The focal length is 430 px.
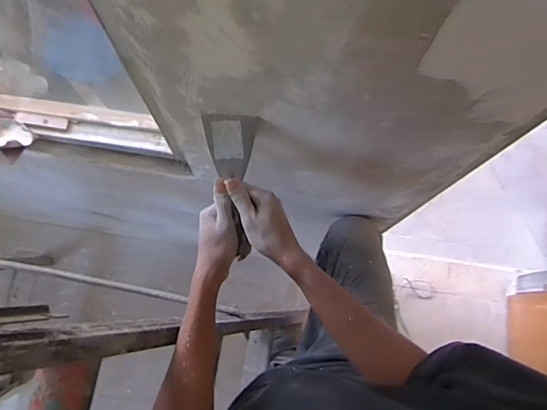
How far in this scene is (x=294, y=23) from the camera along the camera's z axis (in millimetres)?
358

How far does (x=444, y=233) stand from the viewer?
1.787 metres

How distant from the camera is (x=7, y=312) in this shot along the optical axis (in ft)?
1.122

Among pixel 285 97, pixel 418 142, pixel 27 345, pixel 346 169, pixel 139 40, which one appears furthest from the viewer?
pixel 346 169

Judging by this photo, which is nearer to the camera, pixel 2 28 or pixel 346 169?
pixel 346 169

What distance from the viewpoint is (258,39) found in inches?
15.11

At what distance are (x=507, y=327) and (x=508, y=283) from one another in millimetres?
162

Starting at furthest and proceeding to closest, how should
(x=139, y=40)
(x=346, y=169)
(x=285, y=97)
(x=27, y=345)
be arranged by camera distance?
(x=346, y=169) → (x=285, y=97) → (x=139, y=40) → (x=27, y=345)

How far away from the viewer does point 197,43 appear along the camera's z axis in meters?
0.403

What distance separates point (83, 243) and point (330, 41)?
1576 millimetres

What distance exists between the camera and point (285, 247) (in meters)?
0.539

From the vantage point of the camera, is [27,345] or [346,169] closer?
[27,345]

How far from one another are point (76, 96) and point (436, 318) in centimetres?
166.7

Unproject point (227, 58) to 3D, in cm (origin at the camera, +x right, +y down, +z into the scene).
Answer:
(-4.4, -14.2, 42.0)

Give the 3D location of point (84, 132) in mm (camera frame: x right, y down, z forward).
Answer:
(-345, -133, 780)

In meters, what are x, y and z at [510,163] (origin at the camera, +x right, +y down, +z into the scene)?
(0.946, -0.167, 1.768)

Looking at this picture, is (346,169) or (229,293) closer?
(346,169)

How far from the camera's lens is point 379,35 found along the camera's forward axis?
1.182ft

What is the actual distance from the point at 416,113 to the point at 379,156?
131mm

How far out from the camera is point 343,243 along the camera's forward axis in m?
0.830

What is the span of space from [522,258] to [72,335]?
172.7cm

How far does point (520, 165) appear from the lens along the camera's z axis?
176.3 centimetres

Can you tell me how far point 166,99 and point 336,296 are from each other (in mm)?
315
